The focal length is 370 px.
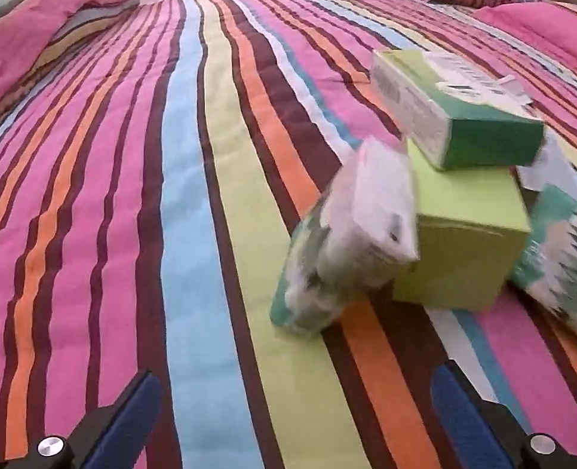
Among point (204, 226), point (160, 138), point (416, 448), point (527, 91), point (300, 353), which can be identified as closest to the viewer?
point (416, 448)

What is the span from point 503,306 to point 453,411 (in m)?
0.08

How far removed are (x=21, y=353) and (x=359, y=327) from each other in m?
0.17

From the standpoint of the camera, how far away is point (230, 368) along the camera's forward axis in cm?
14.0

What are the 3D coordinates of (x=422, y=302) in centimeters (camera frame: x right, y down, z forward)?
(6.0, 2.9, 15.4)

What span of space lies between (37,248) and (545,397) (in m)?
0.29

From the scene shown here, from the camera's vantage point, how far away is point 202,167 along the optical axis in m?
0.24

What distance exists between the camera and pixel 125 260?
18.5cm

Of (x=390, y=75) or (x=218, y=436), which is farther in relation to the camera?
(x=390, y=75)

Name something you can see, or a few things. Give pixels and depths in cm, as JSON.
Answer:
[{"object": "white-green tissue pack", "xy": [350, 246], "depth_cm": 10.5}, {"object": "lime green box", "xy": [466, 240], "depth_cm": 12.2}, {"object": "striped bedspread", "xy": [200, 258], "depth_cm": 18.3}, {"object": "dark green box", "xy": [457, 117], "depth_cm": 11.8}]

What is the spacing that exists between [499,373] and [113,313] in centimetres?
17.9

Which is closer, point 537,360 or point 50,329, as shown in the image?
point 537,360

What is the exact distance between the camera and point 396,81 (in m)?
0.15

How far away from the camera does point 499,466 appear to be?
0.06m

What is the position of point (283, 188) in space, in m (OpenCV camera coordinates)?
(-0.003, -0.027, 0.216)

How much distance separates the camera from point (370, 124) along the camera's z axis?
0.26 meters

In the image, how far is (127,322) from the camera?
15.8 cm

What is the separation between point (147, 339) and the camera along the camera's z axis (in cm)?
15.1
